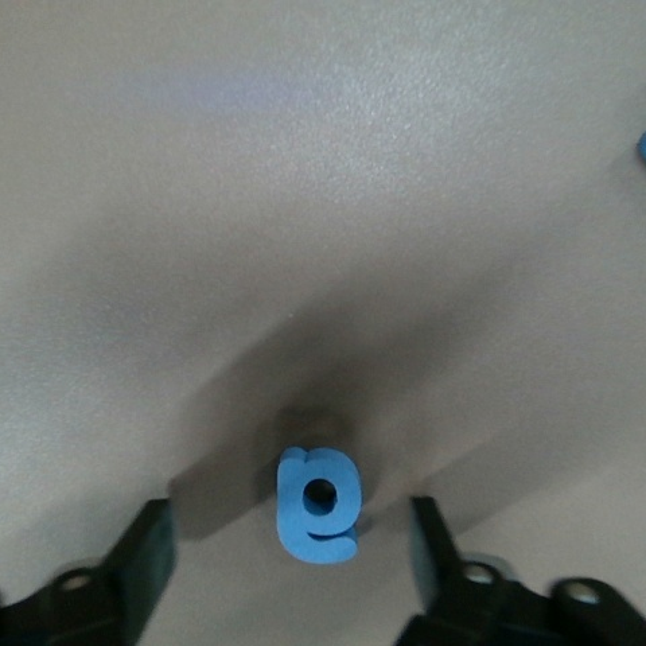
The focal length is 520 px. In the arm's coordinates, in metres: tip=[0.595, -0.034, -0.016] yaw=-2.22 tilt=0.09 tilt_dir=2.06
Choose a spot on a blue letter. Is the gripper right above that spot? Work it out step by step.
Blue letter: at (319, 502)
Where the gripper would land: (292, 514)
Offset right in the picture ~ 0.010 m
Offset up in the picture ~ 0.016 m
Picture right, in the arm's axes = (cos(yaw), sin(yaw)) = (cos(-2.22), sin(-2.22)) = (-0.605, -0.797)
Picture up, in the arm's axes = (-sin(yaw), cos(yaw)) = (0.797, -0.605)
Move = offset right * picture right + offset up * picture up = 0.010 * (-0.605, -0.797) + 0.016 * (0.797, -0.605) = (0.007, -0.018) m
New position = tip + move = (0.595, -0.034) + (0.007, -0.018) = (0.602, -0.052) m
Distance to move = sqrt(0.007**2 + (-0.018)**2) = 0.019 m
Lined up (within 0.02 m)? 0.019 < 0.02, so yes
